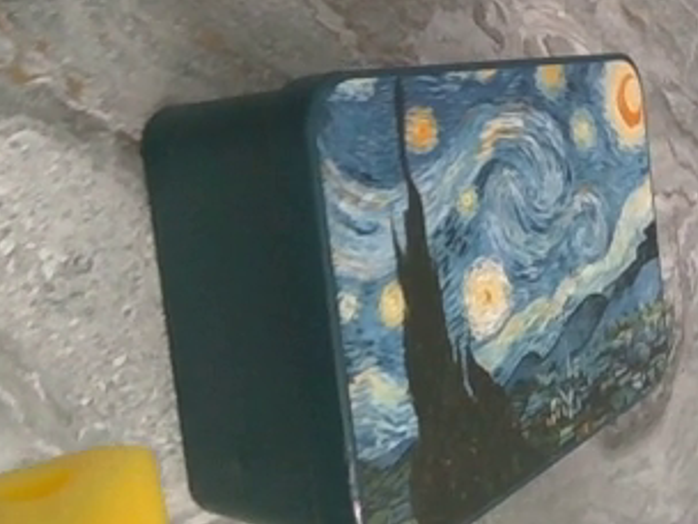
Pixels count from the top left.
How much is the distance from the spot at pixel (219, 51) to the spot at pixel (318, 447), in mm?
129 mm.
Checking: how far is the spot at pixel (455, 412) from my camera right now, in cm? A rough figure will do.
25 cm.
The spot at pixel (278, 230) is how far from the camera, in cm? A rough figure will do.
23 cm.
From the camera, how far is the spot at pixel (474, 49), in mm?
380 mm.
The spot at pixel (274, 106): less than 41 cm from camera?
Yes.
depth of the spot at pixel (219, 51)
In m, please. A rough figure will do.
0.29 m.
